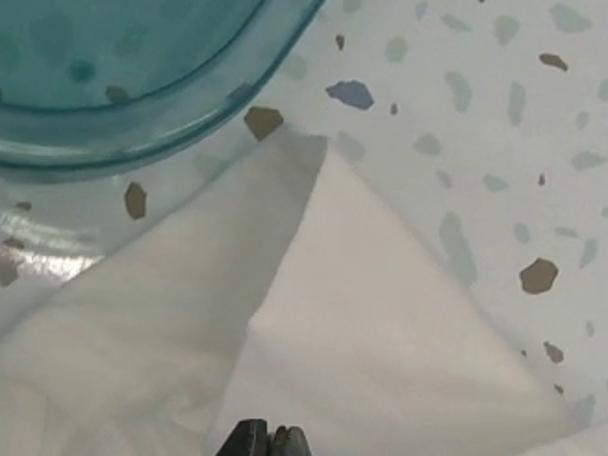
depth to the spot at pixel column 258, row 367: 0.27 meters
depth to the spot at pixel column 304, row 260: 0.28 meters
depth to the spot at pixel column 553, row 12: 0.33 meters
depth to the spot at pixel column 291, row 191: 0.29 meters
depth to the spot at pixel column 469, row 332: 0.29 meters
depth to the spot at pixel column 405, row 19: 0.31 meters
